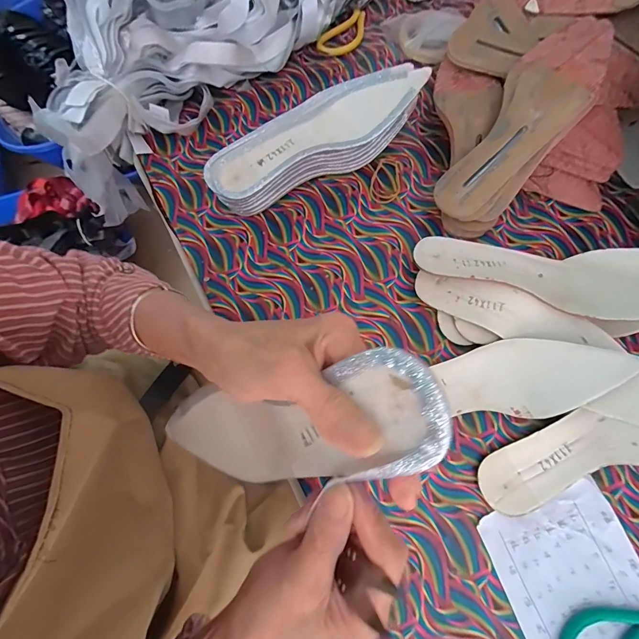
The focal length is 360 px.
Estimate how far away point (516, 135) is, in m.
0.40
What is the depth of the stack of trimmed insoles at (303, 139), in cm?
44.3
